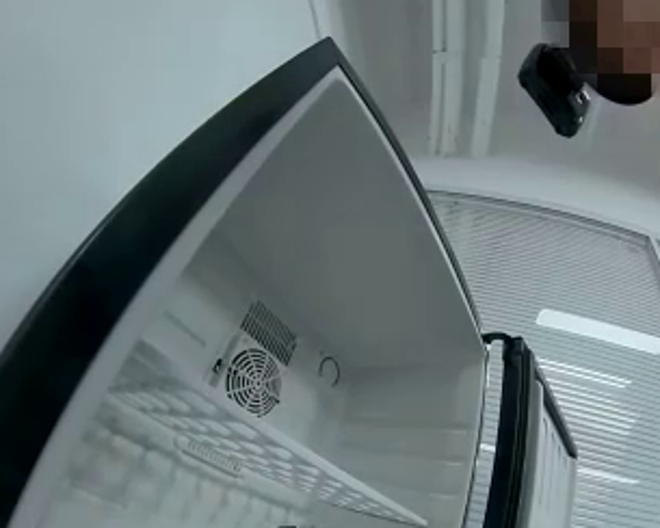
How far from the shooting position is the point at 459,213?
1.469 meters

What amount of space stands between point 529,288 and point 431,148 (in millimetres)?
920

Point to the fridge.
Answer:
(228, 399)

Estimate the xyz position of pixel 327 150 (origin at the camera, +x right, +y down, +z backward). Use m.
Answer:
(-0.001, -0.097, -0.288)

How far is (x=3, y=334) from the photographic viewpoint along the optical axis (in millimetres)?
244

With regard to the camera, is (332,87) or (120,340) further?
(332,87)

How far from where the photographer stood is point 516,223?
1.385 m

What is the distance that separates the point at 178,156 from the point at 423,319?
346 mm

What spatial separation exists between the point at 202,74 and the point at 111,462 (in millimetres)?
640

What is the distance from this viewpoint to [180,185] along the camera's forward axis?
0.115 metres

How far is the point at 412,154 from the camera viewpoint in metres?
1.778

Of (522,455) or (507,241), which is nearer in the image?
(522,455)

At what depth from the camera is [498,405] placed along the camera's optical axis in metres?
0.383

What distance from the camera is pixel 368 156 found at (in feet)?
0.939

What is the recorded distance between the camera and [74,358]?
7.0 cm

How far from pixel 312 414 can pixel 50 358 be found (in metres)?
0.400

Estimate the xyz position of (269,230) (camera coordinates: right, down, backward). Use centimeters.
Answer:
(-6.5, -3.8, -35.9)

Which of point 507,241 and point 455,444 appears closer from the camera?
point 455,444
